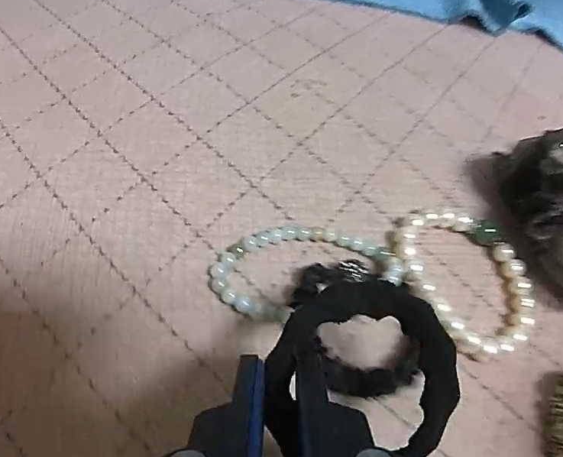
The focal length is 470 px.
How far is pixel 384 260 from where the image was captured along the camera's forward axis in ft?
0.602

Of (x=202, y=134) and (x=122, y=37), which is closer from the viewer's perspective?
(x=202, y=134)

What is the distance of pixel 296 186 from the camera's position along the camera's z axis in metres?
0.199

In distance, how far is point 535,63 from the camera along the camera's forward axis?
1.043 feet

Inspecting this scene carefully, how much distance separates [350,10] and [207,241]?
0.698ft

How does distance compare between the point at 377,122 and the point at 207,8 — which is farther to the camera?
the point at 207,8

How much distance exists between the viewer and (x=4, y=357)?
0.442 feet

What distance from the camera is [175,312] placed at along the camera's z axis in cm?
15.7

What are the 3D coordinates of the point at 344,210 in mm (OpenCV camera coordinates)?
(27, -8, 196)

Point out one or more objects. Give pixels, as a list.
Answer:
- wavy black hair ring [430, 371]
- pale green bead bracelet [277, 263]

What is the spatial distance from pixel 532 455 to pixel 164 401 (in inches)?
5.41

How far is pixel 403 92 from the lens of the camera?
25.2cm

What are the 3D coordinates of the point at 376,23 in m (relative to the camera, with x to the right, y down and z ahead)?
(0.065, -0.140, 0.294)

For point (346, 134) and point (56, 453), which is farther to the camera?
point (346, 134)

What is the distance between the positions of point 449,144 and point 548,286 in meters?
0.090

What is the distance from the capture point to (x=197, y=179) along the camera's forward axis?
7.55 inches

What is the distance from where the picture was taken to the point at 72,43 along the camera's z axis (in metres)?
0.234

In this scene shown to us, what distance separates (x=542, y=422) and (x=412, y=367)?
0.210 feet
